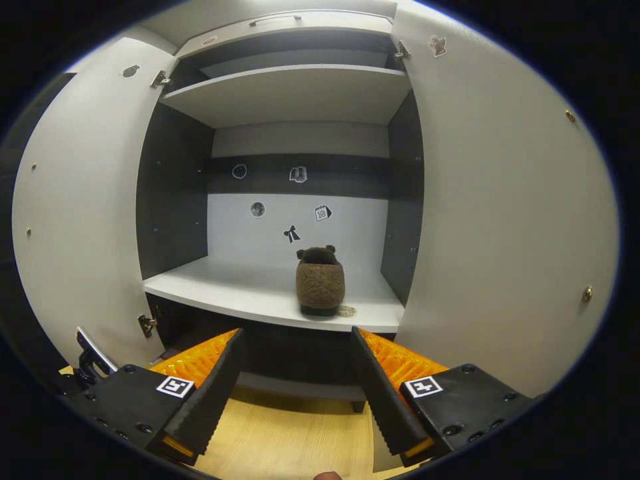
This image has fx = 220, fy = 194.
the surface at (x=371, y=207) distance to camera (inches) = 20
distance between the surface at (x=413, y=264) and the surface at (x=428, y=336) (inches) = 6
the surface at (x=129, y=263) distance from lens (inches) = 10
